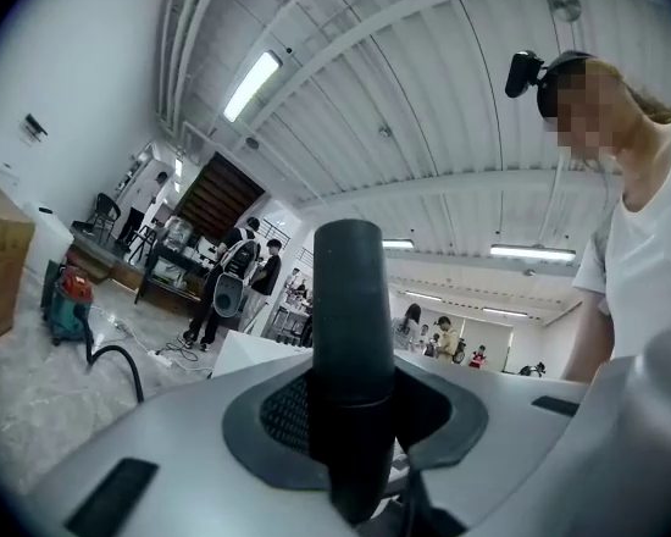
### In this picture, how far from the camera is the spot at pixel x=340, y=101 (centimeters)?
I'd say 149.0 cm.

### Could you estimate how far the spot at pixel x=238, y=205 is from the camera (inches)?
Looks like 154.7 in.

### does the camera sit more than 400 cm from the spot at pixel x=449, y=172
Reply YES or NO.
NO

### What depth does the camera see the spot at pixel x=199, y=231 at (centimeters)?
Roughly 429.4 cm from the viewpoint.

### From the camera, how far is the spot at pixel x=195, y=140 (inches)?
Roughly 102.2 in from the viewpoint.

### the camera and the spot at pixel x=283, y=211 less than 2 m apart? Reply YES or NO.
NO

